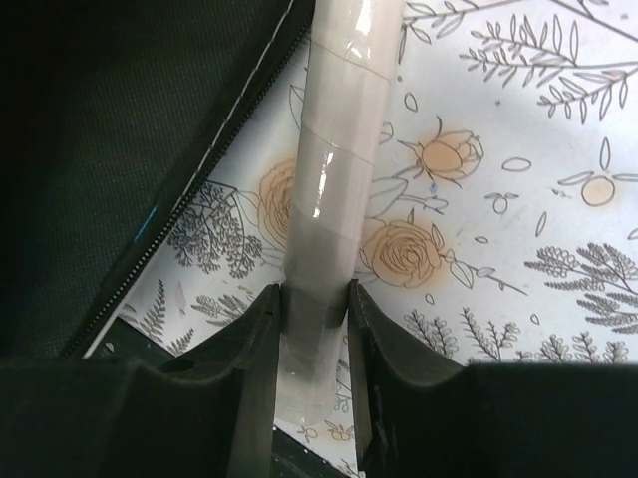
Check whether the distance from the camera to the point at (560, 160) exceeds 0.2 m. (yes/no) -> No.
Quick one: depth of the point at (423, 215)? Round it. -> 0.14 m.
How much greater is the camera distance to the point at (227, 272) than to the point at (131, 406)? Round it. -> 0.14 m.
